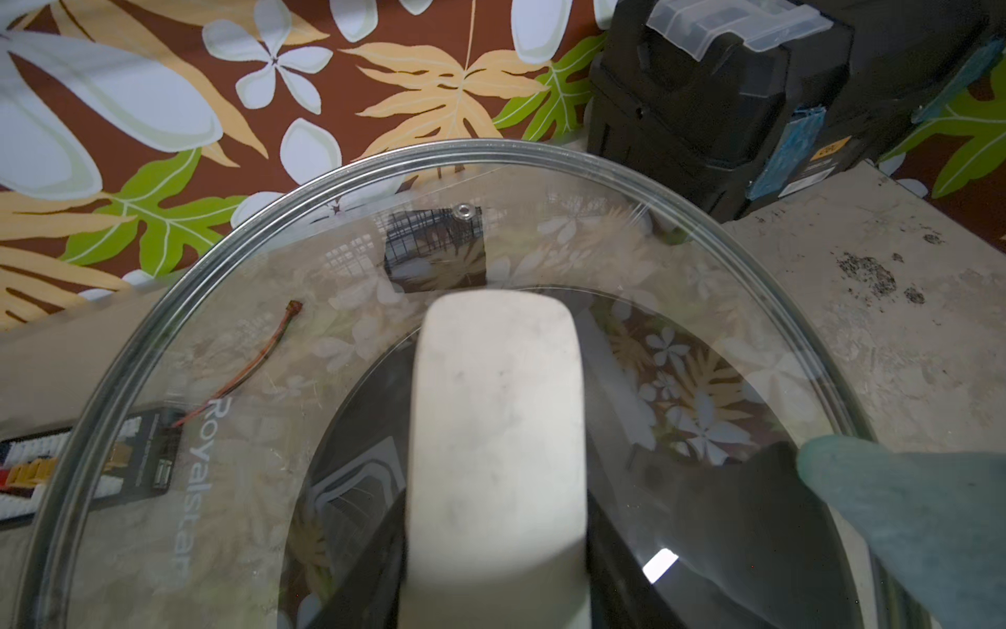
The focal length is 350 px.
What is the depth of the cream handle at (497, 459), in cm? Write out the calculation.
Physical size ~ 3.8 cm
Edge pixels: (408, 459), (585, 459)
Apparent size = 585 - 408 = 177 px
Depth = focal length * physical size / apparent size = 350 * 3.8 / 177 = 7.5 cm
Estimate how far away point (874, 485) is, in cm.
12.9
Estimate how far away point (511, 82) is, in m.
0.452
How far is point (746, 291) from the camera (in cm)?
17.4
